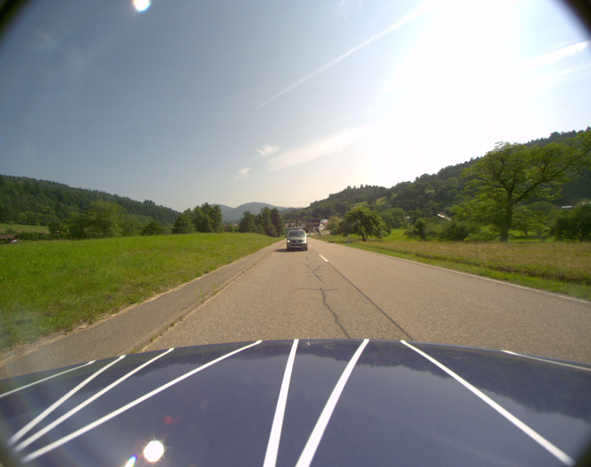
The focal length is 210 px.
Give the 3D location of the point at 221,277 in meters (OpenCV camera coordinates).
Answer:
(-2.93, 1.62, 8.06)

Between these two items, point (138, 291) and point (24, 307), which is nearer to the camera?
point (24, 307)

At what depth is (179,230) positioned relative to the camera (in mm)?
77426

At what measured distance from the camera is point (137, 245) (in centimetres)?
1058

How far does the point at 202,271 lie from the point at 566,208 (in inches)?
2602

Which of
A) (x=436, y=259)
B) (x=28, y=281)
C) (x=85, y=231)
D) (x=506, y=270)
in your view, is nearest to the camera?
(x=28, y=281)

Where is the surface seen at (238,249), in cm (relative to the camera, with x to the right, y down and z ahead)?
(-468, 106, 1666)

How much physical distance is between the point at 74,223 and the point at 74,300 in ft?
315

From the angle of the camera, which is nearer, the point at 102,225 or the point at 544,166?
the point at 544,166

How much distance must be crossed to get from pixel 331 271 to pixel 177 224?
82.4 m

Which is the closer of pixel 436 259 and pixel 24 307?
pixel 24 307

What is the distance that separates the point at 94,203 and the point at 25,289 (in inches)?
3806

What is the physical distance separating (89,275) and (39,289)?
1312mm

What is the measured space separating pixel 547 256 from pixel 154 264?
51.9 ft

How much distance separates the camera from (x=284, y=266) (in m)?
10.5

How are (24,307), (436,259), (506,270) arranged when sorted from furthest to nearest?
(436,259)
(506,270)
(24,307)

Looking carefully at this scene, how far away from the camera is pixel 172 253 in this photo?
990 cm

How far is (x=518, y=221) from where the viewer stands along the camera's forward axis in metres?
21.6

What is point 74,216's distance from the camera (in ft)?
239

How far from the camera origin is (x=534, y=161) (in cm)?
1797

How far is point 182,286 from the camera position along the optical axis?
6616mm

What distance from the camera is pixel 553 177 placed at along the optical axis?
18.6m

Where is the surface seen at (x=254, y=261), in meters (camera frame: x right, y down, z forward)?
(-2.55, 1.54, 12.43)
